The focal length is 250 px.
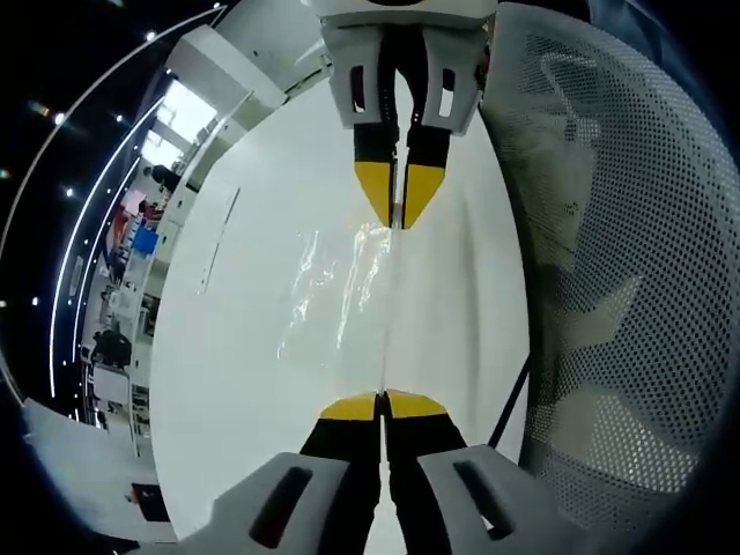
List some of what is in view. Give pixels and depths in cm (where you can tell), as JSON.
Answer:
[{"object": "white table", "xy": [231, 347], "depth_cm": 34.5}, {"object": "black cable", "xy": [511, 405]}, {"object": "clear plastic zip bag", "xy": [335, 283]}, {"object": "grey mesh office chair", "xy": [613, 289]}]

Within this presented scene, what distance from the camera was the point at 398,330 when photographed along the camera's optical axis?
0.22 metres

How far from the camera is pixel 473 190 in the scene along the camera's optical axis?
23.0cm

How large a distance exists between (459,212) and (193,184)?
321.4 centimetres

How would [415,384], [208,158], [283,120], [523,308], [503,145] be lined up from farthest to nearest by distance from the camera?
[208,158], [283,120], [503,145], [415,384], [523,308]

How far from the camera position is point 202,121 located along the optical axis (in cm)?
308.3

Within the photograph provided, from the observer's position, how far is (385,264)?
0.25 meters

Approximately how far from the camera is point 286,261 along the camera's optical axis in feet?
1.11

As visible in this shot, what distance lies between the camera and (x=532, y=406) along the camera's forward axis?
0.15 meters

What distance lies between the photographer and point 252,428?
0.27 meters

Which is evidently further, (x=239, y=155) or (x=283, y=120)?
(x=239, y=155)

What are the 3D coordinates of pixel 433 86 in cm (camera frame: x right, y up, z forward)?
(3.0, 10.2, 9.7)

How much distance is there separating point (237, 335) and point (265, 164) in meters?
0.44

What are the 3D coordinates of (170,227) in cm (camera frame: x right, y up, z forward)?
(-200.6, 50.5, 171.8)

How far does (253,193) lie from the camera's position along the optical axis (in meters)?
0.50

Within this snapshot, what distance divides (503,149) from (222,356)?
51.9cm

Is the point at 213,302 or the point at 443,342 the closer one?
the point at 443,342

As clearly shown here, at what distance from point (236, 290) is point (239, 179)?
42.0cm
